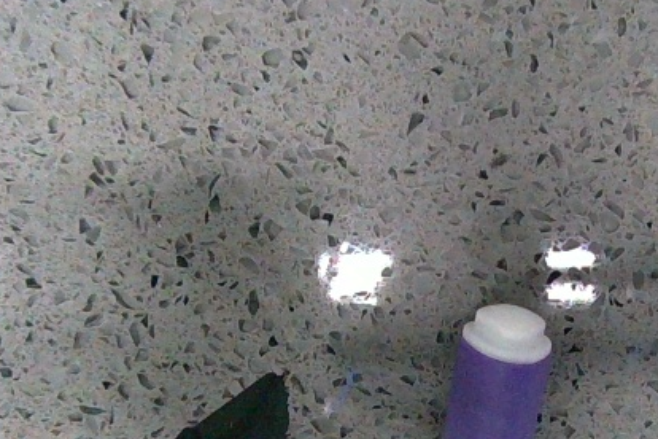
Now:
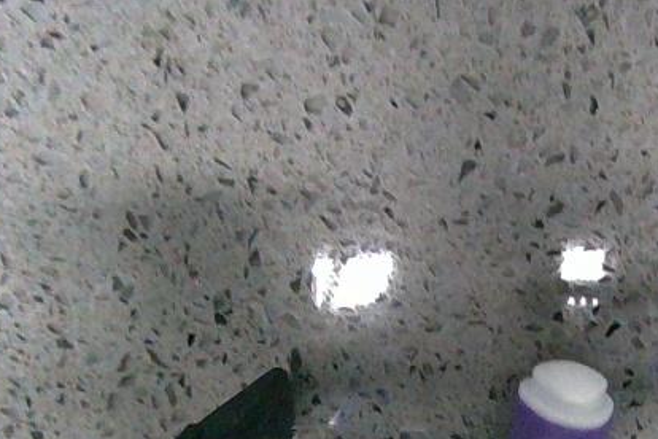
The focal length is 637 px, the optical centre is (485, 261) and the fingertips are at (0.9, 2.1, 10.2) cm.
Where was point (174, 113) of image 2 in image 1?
[139, 64]
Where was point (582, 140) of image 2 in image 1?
[523, 96]
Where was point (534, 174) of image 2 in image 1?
[479, 127]
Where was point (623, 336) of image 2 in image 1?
[563, 283]
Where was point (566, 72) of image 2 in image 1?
[508, 31]
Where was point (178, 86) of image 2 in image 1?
[143, 38]
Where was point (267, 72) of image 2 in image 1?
[228, 26]
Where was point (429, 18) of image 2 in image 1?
out of view
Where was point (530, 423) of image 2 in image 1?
[471, 361]
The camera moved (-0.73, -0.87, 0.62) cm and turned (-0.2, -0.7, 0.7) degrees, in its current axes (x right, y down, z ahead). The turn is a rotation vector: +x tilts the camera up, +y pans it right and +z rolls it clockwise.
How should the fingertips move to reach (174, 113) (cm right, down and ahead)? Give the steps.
Same point in image 1: (139, 64)
Lens distortion: small
Without the rotation = (139, 64) rotated by (0.2, 0.7, -0.7) degrees = (146, 67)
Parallax in y = 67 − 113 = -46 px
Pixels from centre = 67 − 261 = -194 px
Depth = (focal length × move down − pixels from centre × move ahead) ÷ parallax = (637 × (-0.87) − (-194) × 0.62) ÷ (-46) = (-554.19 − (-120.28)) ÷ (-46) = -433.91 ÷ (-46) = 9.4 cm
Right of the camera = (x − centre x) × depth ÷ focal length = (174 − 485) × 9.4 ÷ 637 = -4.6 cm
Down from the camera = (y − centre y) × depth ÷ focal length = (113 − 261) × 9.4 ÷ 637 = -2.2 cm
From the fingertips = (right, down, depth) − fingertips = (-4.6, -2.2, 9.4) − (0.9, 2.1, 10.2) = (-5.5, -4.3, -0.8) cm
Between the fingers? no
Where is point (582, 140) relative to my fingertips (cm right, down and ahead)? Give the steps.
Same point in image 1: (523, 96)
Lens distortion: small
Without the rotation = (523, 96) rotated by (0.2, 0.7, -0.7) degrees = (529, 93)
Parallax in x = 529 − 582 = -53 px
Pixels from centre = 529 − 485 = 44 px
Depth = (focal length × move right − pixels from centre × move ahead) ÷ parallax = (637 × (-0.73) − 44 × 0.62) ÷ (-53) = (-465.01 − 27.28) ÷ (-53) = -492.29 ÷ (-53) = 9.3 cm
Right of the camera = (x − centre x) × depth ÷ focal length = (582 − 485) × 9.3 ÷ 637 = 1.4 cm
Down from the camera = (y − centre y) × depth ÷ focal length = (140 − 261) × 9.3 ÷ 637 = -1.8 cm
From the fingertips = (right, down, depth) − fingertips = (1.4, -1.8, 9.3) − (0.9, 2.1, 10.2) = (0.5, -3.9, -0.9) cm
Between the fingers? no
